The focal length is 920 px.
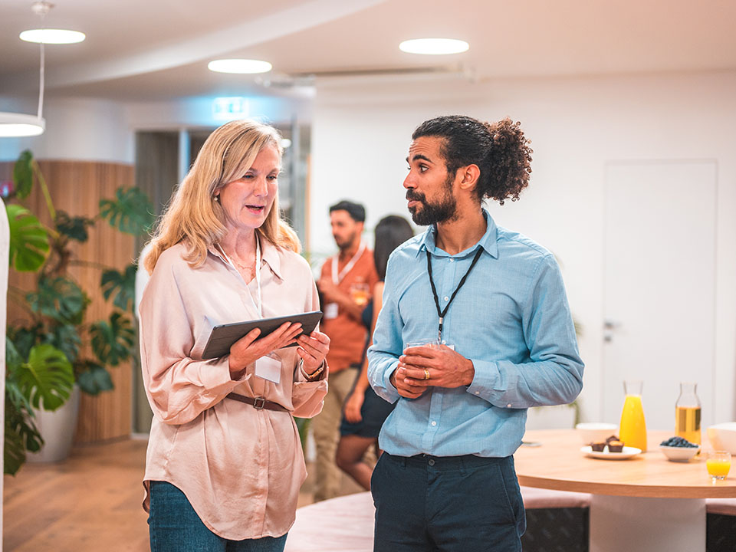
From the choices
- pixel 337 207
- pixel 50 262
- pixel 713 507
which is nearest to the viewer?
pixel 713 507

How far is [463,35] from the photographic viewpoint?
16.0 ft

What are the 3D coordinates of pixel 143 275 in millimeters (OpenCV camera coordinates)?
(-1566, -3, 6414)

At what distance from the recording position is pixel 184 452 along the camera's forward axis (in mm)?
1989

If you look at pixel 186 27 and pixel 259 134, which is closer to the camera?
pixel 259 134

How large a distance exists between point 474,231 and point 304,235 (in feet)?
17.4

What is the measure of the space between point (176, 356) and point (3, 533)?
3.49m

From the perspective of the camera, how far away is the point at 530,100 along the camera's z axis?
240 inches

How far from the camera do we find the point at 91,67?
637cm

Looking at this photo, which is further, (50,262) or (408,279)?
(50,262)

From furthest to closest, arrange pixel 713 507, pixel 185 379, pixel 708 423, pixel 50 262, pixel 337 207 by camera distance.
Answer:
pixel 50 262 → pixel 708 423 → pixel 337 207 → pixel 713 507 → pixel 185 379

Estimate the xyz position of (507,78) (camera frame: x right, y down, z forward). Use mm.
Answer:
(919, -1305, 6122)

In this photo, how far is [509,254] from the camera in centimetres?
205

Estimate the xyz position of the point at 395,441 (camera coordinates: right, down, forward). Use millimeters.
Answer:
(61, 362, 2017)

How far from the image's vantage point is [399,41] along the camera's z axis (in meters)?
5.07

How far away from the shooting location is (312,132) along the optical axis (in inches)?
271

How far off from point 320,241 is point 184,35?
165 cm

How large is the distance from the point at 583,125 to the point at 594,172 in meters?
0.31

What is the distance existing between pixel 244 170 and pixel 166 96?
555 centimetres

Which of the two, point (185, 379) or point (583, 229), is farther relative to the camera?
point (583, 229)

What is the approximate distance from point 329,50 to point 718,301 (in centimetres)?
290

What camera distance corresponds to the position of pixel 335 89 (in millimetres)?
6376

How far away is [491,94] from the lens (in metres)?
6.14
